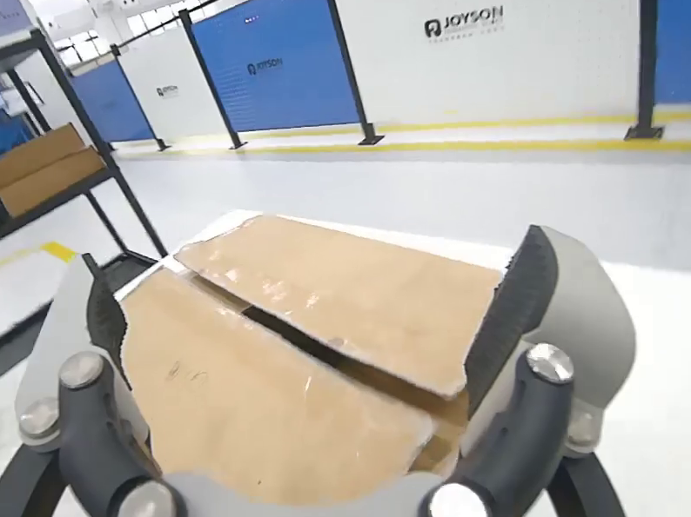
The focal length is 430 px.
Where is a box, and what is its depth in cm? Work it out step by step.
Pixel: (48, 164)
Edge pixels: (10, 150), (36, 205)
Span in the image = sqrt((36 - 10)^2 + (205 - 150)^2) = 61 px
True span ≈ 13.7 cm
Depth = focal length * true span / span in the image = 430 * 13.7 / 61 = 96.6 cm
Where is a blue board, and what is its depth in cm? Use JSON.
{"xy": [272, 56], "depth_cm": 289.0}
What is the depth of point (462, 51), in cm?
214.8
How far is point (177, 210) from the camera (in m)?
2.794
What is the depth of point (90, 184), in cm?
104.3
